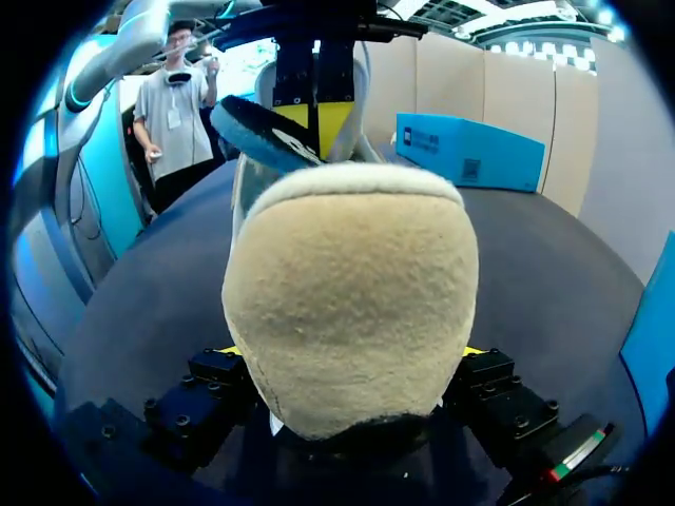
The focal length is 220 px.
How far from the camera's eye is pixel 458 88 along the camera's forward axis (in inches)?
59.98

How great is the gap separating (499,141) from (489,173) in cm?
7.6

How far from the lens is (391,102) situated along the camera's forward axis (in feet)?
5.380

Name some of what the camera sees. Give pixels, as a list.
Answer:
- insole (258, 132)

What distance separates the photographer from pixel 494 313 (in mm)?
150

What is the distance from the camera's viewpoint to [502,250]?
0.220m

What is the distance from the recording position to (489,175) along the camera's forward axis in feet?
1.271

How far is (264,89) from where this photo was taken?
3.76 inches

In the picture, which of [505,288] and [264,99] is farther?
[505,288]

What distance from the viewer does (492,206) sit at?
32.7 centimetres

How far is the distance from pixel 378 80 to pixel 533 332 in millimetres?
2140

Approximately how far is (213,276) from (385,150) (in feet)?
2.341

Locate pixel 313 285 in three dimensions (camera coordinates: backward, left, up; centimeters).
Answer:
(-4.6, 0.8, -0.5)

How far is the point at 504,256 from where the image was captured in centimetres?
21.0

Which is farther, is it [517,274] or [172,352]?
[517,274]

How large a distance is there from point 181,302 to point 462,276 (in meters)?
0.224

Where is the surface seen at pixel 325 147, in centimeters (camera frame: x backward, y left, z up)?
(-11.3, 1.5, 6.3)

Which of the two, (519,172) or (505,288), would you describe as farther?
(519,172)
